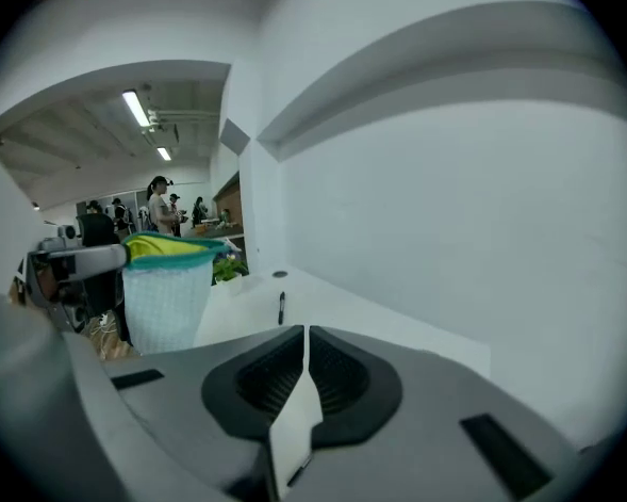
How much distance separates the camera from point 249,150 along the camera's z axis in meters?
0.889

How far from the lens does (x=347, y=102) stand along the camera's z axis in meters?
0.477

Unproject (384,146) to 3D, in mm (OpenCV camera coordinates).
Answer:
(226, -324, 428)

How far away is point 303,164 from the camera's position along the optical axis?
0.765m

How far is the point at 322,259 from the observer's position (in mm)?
803

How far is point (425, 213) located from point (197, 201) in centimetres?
634.8

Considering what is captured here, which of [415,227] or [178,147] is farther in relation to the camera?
[178,147]

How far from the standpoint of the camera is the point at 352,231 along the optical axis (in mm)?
610

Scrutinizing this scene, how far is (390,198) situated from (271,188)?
779 mm

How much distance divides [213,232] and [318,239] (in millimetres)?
1753

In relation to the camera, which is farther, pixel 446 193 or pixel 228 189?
pixel 228 189

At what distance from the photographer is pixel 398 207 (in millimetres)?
446

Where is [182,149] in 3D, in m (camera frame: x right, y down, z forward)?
(-4.125, -3.193, 3.658)

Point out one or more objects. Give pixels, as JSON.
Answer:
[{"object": "pouch", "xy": [165, 295]}]

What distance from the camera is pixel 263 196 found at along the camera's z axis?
3.216 feet

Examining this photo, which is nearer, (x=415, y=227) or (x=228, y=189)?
(x=415, y=227)

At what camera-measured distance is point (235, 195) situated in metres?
2.415

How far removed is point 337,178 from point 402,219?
30.9 centimetres
